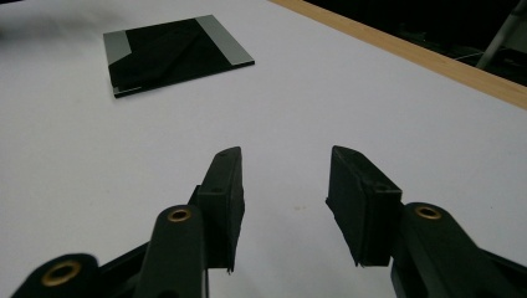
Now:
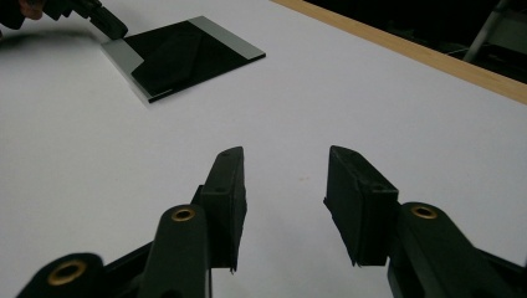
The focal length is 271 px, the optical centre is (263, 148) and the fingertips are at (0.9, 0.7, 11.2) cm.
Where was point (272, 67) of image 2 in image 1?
[263, 72]
